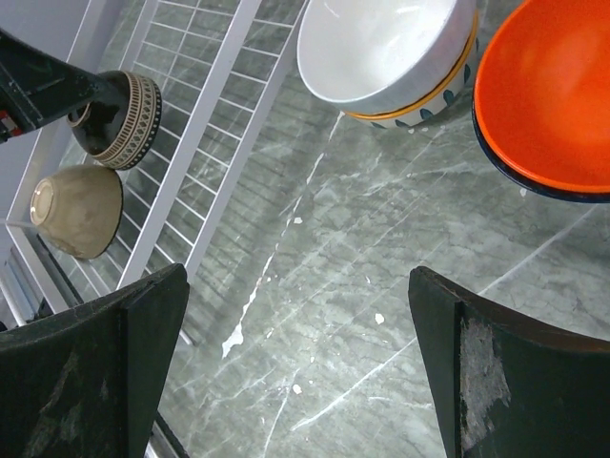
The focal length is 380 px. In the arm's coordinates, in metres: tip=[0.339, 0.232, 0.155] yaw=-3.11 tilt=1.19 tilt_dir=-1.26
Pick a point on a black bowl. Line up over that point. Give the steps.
Black bowl: pixel (528, 183)
Where the gripper would land: (422, 287)
Error right in the picture ≈ 0.076 m
Error up in the picture ≈ 0.046 m
Picture right, in the arm's axes = (cos(yaw), sin(yaw)) = (cos(-3.11), sin(-3.11)) = (-1.000, -0.032)
Picture up, in the arm's axes = (-sin(yaw), cos(yaw)) = (0.032, -1.000)
Move = error right × picture right + error up × picture up = 0.076 × (-1.000, -0.032) + 0.046 × (0.032, -1.000) = (-0.075, -0.048) m
Goal = tip + move = (0.339, 0.232) + (-0.075, -0.048) = (0.264, 0.184) m
Distance to move = √((-0.075)² + (-0.048)²) = 0.089 m
Lined up before the move (within 0.02 m)? 0.089 ≥ 0.02, so no
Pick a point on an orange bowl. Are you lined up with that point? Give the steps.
Orange bowl: pixel (543, 78)
Where the gripper would land: (422, 287)
Error right in the picture ≈ 0.090 m
Error up in the picture ≈ 0.107 m
Picture right, in the arm's axes = (cos(yaw), sin(yaw)) = (cos(-3.11), sin(-3.11)) = (-1.000, -0.032)
Picture up, in the arm's axes = (-sin(yaw), cos(yaw)) = (0.032, -1.000)
Move = error right × picture right + error up × picture up = 0.090 × (-1.000, -0.032) + 0.107 × (0.032, -1.000) = (-0.087, -0.110) m
Goal = tip + move = (0.339, 0.232) + (-0.087, -0.110) = (0.252, 0.122) m
Distance to move = √((-0.087)² + (-0.110)²) = 0.140 m
Lined up (within 0.02 m)? 0.140 ≥ 0.02, so no
